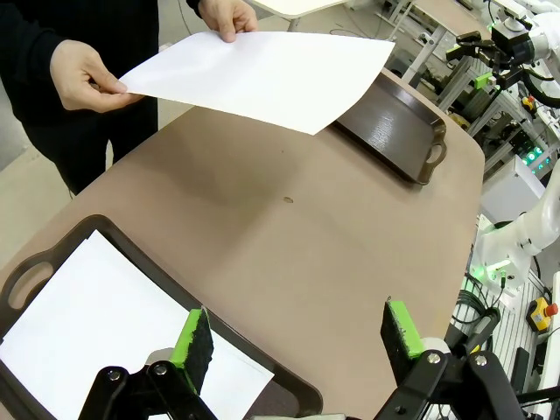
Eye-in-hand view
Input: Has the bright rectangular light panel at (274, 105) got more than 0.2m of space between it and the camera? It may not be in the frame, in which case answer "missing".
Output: missing
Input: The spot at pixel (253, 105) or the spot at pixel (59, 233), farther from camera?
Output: spot at pixel (59, 233)
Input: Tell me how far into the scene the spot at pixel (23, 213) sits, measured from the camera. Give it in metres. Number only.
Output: 1.180
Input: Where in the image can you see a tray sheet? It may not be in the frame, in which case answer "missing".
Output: (96, 329)
